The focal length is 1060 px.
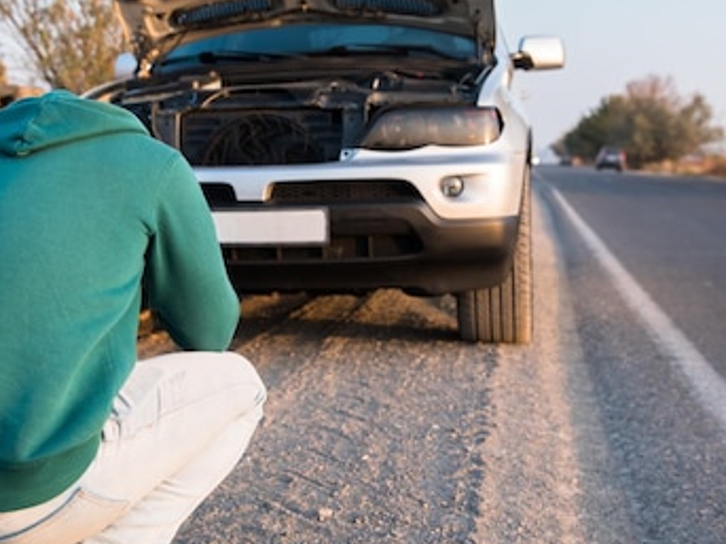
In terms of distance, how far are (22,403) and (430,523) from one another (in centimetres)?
144

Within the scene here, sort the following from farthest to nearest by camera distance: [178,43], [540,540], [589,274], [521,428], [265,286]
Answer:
[589,274] → [178,43] → [265,286] → [521,428] → [540,540]

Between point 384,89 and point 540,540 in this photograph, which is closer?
point 540,540

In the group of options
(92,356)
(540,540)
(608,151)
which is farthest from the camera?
(608,151)

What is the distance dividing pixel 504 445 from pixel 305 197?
1571 millimetres

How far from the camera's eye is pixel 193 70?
5569mm

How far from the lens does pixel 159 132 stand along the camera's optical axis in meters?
4.90

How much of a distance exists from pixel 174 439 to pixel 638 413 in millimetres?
2539

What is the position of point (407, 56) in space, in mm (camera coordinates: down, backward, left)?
(-1175, -5792, -240)

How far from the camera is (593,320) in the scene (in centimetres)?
638

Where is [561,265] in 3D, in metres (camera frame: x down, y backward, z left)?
(-0.06, -9.34, -1.70)

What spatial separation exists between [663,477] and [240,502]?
133 cm

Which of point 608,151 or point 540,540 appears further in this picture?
point 608,151

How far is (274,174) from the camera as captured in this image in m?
4.69

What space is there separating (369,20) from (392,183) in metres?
1.86

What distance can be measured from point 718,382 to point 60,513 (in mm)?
3537

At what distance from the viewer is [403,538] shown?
9.21 feet

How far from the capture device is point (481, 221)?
15.3 feet

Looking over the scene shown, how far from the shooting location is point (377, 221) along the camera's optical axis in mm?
4630

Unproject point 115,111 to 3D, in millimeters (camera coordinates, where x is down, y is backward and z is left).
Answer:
(-302, -1956, 464)

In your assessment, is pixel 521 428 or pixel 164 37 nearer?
pixel 521 428

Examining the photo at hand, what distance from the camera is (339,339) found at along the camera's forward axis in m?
5.44

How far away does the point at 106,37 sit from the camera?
1414 cm
